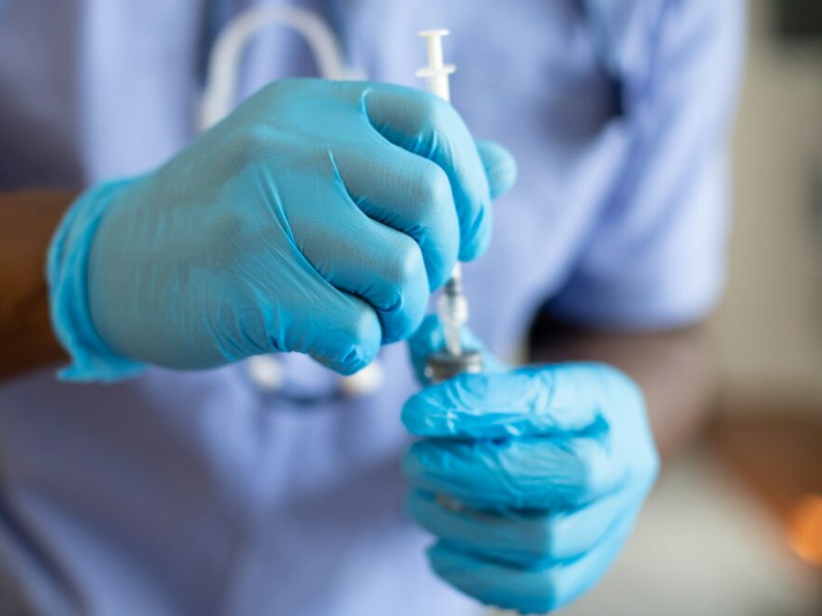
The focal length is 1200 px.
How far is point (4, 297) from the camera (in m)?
0.430
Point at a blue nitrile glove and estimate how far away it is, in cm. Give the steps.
Location: (277, 232)
Edges: (51, 309), (507, 155)
Size in the image = √((507 − 51)² + (309 − 155)²) = 481 px
Physical size ≈ 15.4 cm
Distance = focal length × physical size / size in the image = 1200 × 15.4 / 481 = 38.4 cm
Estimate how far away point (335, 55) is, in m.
0.503
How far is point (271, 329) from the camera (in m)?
0.383
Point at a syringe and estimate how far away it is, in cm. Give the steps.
Location: (453, 287)
Edges: (435, 31), (456, 374)
Size in the image = √((456 − 435)² + (374 − 31)²) = 344 px
Physical size ≈ 12.0 cm
Distance = focal length × physical size / size in the image = 1200 × 12.0 / 344 = 41.9 cm
